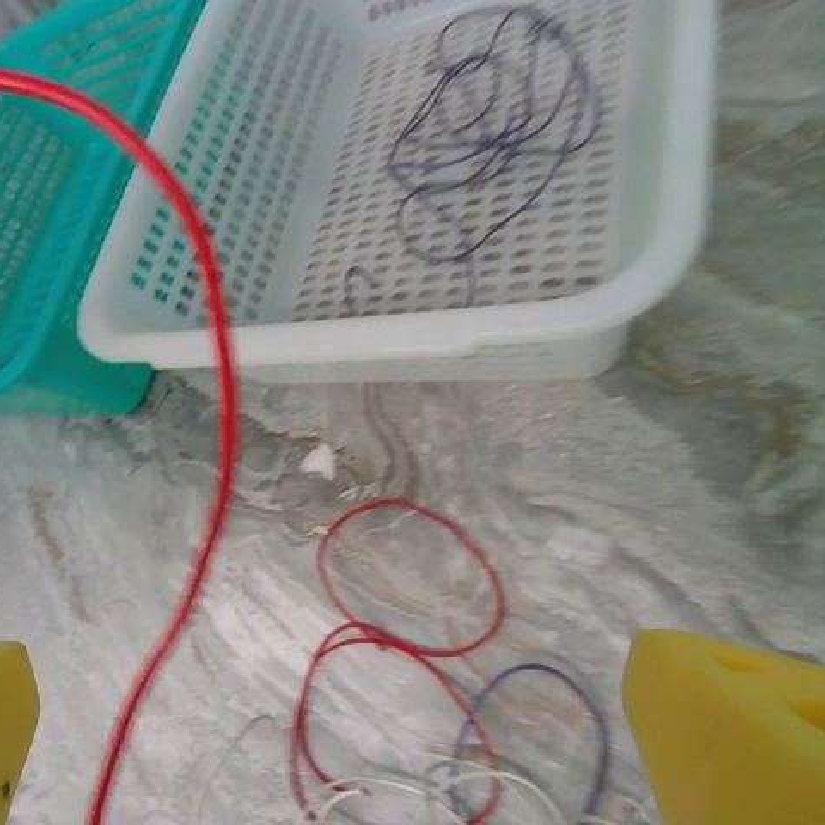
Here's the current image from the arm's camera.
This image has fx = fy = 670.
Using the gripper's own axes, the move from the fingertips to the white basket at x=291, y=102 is 19 mm left, 70 mm up and 410 mm forward.
